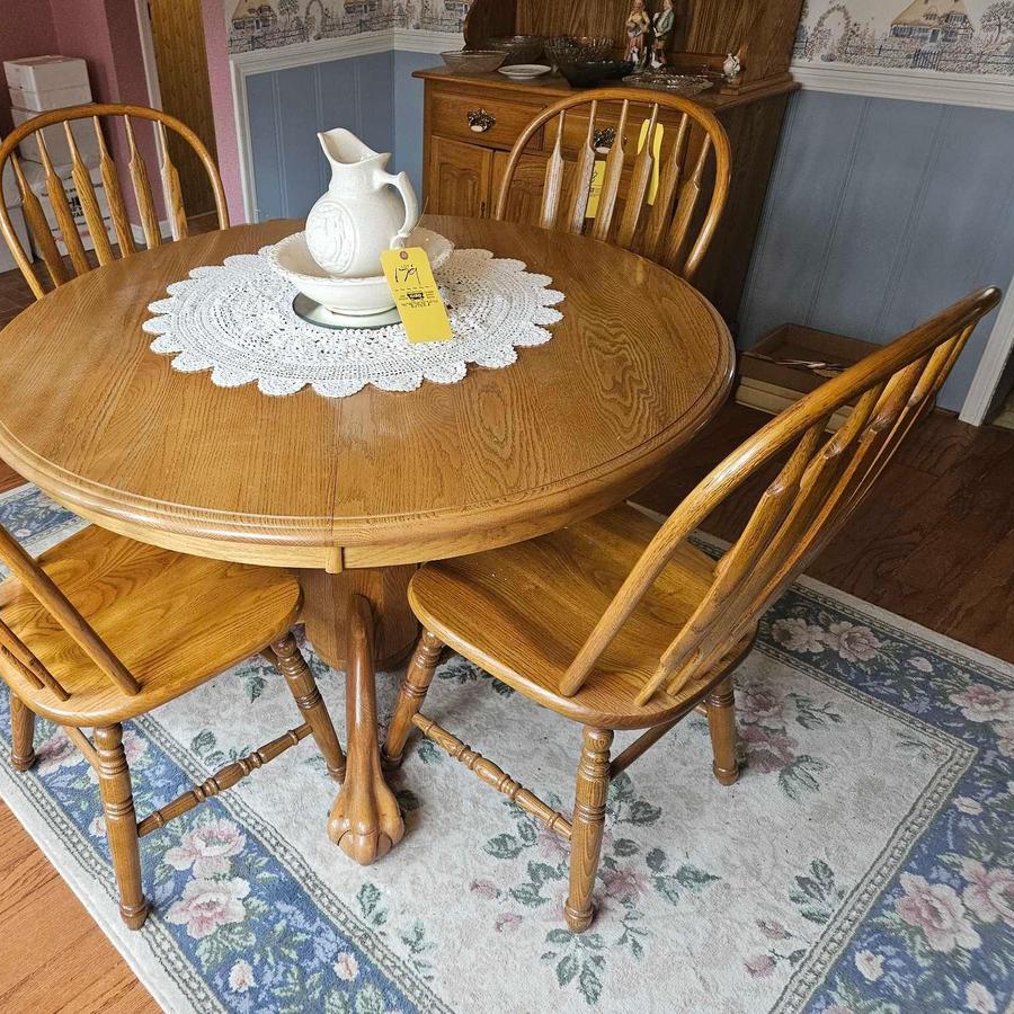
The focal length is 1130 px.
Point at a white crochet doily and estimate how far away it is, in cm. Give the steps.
Pixel: (343, 359)
Endpoints: (149, 331), (558, 319)
Apparent size = √((558 − 149)² + (331 − 319)²) = 409 px
Physical size ≈ 67.4 cm
Distance from the camera = focal length × physical size ÷ apparent size = 1130 × 67.4 ÷ 409 = 186.2 cm
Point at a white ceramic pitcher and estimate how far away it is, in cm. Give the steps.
Pixel: (358, 208)
Endpoints: (353, 277), (363, 142)
Apparent size = √((363 − 353)² + (277 − 142)²) = 135 px
Physical size ≈ 21.6 cm
Distance from the camera = focal length × physical size ÷ apparent size = 1130 × 21.6 ÷ 135 = 180.8 cm
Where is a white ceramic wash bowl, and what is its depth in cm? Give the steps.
Pixel: (346, 288)
Endpoints: (277, 273), (448, 258)
Apparent size = √((448 − 277)² + (273 − 258)²) = 172 px
Physical size ≈ 28.1 cm
Distance from the camera = focal length × physical size ÷ apparent size = 1130 × 28.1 ÷ 172 = 184.6 cm
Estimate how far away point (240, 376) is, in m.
1.757
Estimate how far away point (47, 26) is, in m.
4.518
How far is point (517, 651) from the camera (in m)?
1.678
